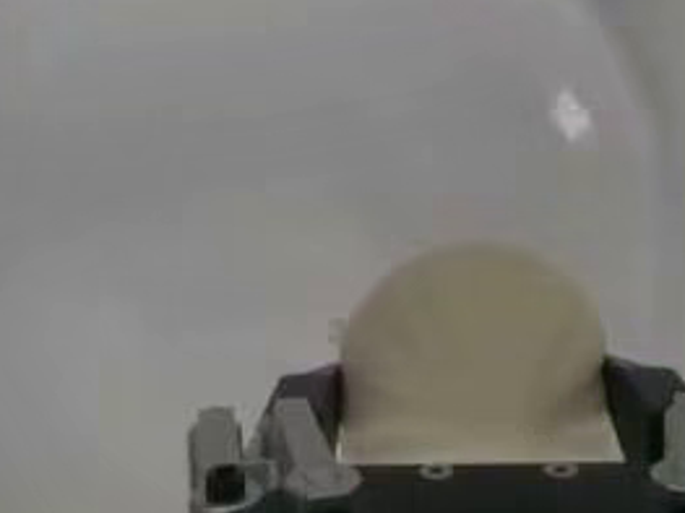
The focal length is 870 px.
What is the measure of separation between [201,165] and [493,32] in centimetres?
13.3

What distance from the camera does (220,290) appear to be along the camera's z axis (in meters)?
0.36

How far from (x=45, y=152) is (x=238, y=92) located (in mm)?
76

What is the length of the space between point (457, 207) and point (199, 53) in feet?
0.41

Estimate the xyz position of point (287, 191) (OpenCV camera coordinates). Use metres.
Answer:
(-0.022, -0.027, 0.362)

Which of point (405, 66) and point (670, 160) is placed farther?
point (670, 160)

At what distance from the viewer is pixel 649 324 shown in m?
0.41

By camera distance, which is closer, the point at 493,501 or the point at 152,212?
the point at 493,501

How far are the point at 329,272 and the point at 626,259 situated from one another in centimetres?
14.2

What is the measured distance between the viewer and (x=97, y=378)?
1.156 ft

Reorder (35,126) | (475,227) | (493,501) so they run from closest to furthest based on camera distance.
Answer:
1. (493,501)
2. (35,126)
3. (475,227)

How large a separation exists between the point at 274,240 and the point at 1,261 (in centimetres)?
10.2

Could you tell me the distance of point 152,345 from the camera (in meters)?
0.36

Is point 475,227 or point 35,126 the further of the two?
point 475,227

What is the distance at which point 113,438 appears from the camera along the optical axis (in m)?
0.36

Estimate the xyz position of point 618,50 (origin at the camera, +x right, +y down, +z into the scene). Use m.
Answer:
(0.133, -0.098, 0.396)

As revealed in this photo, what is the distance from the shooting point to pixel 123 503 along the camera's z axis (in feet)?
1.18

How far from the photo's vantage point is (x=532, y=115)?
36.6 centimetres

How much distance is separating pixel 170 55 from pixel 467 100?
124 mm

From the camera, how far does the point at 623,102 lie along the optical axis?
40.0 cm

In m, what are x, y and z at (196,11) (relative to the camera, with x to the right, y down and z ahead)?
(-0.057, -0.096, 0.341)

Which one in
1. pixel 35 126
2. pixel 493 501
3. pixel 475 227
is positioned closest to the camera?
pixel 493 501

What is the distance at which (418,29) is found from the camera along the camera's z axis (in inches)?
14.03
